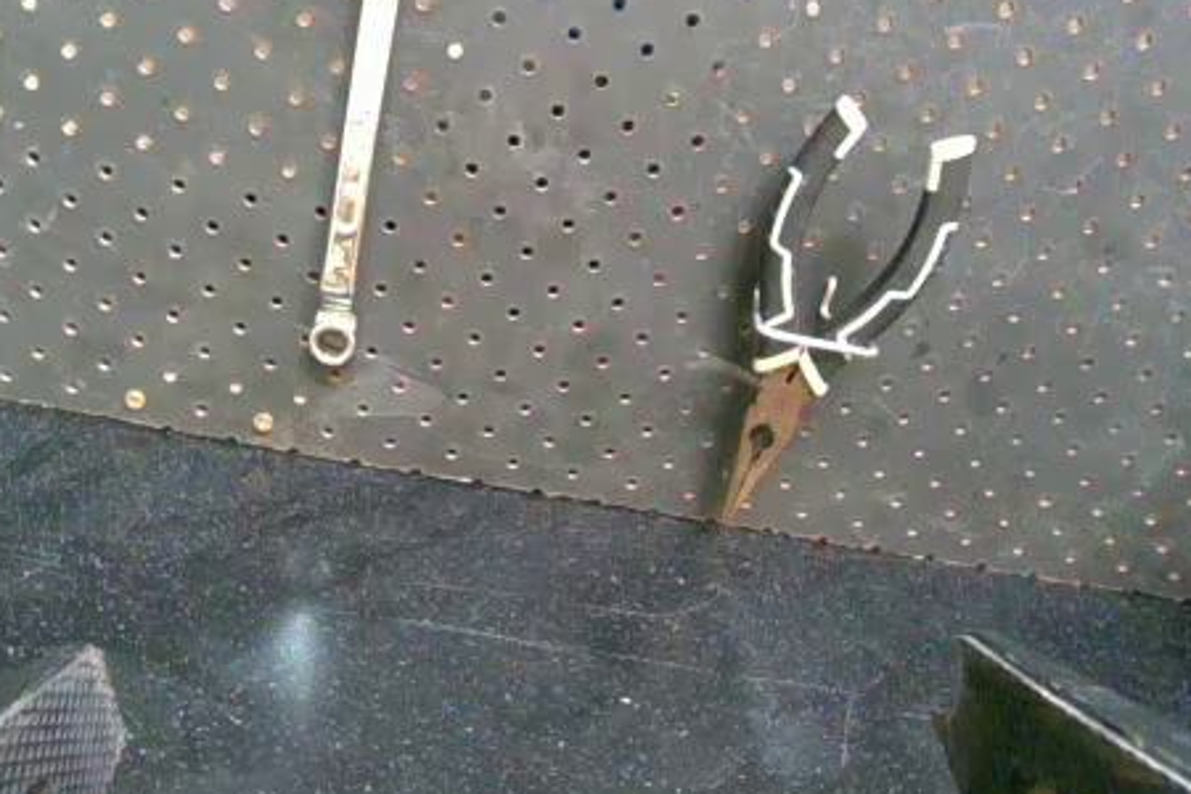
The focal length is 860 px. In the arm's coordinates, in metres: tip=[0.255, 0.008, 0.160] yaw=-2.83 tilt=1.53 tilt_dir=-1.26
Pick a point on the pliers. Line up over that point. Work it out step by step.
Pliers: at (819, 334)
Where the gripper would land: below the image
Error right in the image ≈ 0.109 m
Error up in the image ≈ 0.225 m
Image right, in the arm's axes = (cos(yaw), sin(yaw)) = (cos(-2.83), sin(-2.83)) = (-0.952, -0.307)
Image up, in the arm's axes = (-sin(yaw), cos(yaw)) = (0.307, -0.952)
Move = error right × image right + error up × image up = 0.109 × (-0.952, -0.307) + 0.225 × (0.307, -0.952) = (-0.035, -0.248) m
Target = tip + move = (0.255, 0.008) + (-0.035, -0.248) = (0.220, -0.240) m
Distance to move = √((-0.035)² + (-0.248)²) = 0.250 m
Lined up before the move (within 0.02 m)? 0.250 ≥ 0.02, so no
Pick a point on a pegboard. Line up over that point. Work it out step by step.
Pegboard: at (11, 93)
Where the gripper would land: below the image
Error right in the image ≈ -0.190 m
Error up in the image ≈ 0.228 m
Image right, in the arm's axes = (cos(yaw), sin(yaw)) = (cos(-2.83), sin(-2.83)) = (-0.952, -0.307)
Image up, in the arm's axes = (-sin(yaw), cos(yaw)) = (0.307, -0.952)
Move = error right × image right + error up × image up = -0.190 × (-0.952, -0.307) + 0.228 × (0.307, -0.952) = (0.251, -0.159) m
Target = tip + move = (0.255, 0.008) + (0.251, -0.159) = (0.506, -0.151) m
Distance to move = √(0.251² + (-0.159)²) = 0.297 m
Lined up before the move (within 0.02 m)? 0.297 ≥ 0.02, so no
